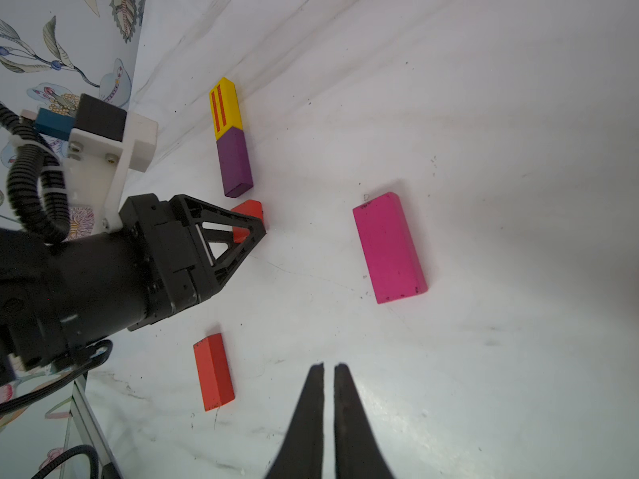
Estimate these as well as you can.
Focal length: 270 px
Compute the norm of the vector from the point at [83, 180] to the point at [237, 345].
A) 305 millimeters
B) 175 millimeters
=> B
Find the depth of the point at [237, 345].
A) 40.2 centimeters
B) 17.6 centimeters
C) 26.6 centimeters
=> C
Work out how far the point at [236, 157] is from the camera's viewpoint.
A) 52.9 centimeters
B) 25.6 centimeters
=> B
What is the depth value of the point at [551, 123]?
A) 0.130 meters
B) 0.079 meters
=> A
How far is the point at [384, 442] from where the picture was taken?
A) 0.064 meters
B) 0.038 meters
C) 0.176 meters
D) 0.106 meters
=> C
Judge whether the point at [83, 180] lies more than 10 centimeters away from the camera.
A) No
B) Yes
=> B
